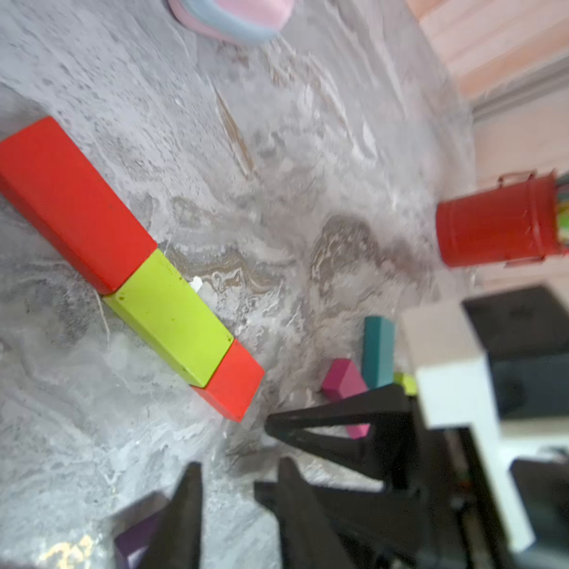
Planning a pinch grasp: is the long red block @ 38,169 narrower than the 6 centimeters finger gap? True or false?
true

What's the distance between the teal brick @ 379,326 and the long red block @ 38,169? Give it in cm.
25.9

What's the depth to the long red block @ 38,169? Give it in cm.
11.4

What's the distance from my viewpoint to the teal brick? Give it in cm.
27.3

